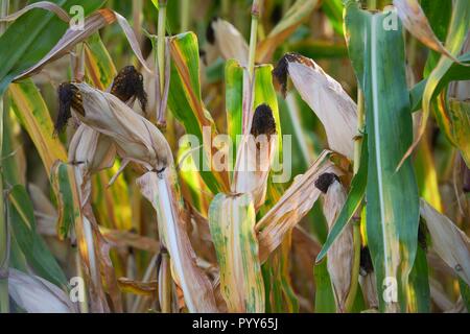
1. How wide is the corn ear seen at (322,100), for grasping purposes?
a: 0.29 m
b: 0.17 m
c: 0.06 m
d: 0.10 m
c
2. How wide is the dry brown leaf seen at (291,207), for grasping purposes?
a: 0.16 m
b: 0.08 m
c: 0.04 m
c
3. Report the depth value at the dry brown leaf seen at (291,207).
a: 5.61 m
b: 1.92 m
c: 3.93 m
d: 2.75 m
b
